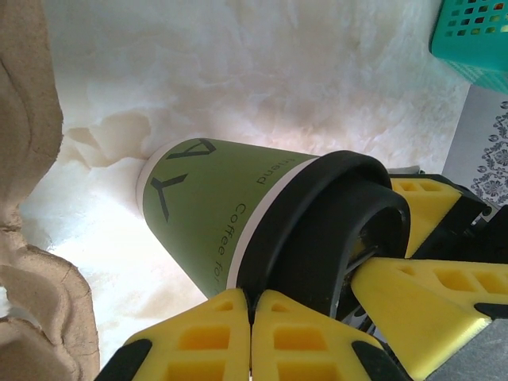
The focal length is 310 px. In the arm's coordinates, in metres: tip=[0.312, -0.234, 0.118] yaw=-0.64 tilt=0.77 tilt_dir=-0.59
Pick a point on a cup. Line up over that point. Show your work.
Cup: at (199, 199)
Going straight down, the gripper lands at: (210, 275)
Error right in the image ~ 0.012 m (measured in the arm's xy plane; from this camera angle, the point appears left of the landing spot)
Error up in the image ~ 0.018 m
Image right, in the arm's axes = (cos(yaw), sin(yaw)) = (cos(-0.64), sin(-0.64)) = (0.802, -0.597)
Image up, in the arm's axes = (-sin(yaw), cos(yaw)) = (0.597, 0.802)
Move = error right * image right + error up * image up = 0.012 * (0.802, -0.597) + 0.018 * (0.597, 0.802) = (0.020, 0.007) m
Goal = tip + move = (0.312, -0.234) + (0.020, 0.007) = (0.332, -0.227) m
Distance to move = sqrt(0.020**2 + 0.007**2) = 0.021 m
Lined up before the move (within 0.02 m)? 0.021 >= 0.02, so no
